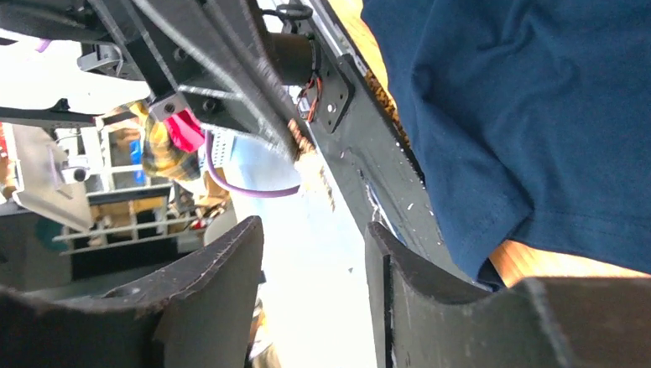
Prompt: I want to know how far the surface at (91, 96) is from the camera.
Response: Maybe 42.5 centimetres.

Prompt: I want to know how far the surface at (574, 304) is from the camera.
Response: Maybe 3.2 centimetres.

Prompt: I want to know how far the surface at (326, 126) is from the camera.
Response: Maybe 43.8 centimetres.

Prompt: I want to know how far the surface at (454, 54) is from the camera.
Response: Maybe 24.8 centimetres.

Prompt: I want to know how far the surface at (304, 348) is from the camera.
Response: Maybe 61.1 centimetres.

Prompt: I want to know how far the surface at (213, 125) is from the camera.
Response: Maybe 19.2 centimetres.

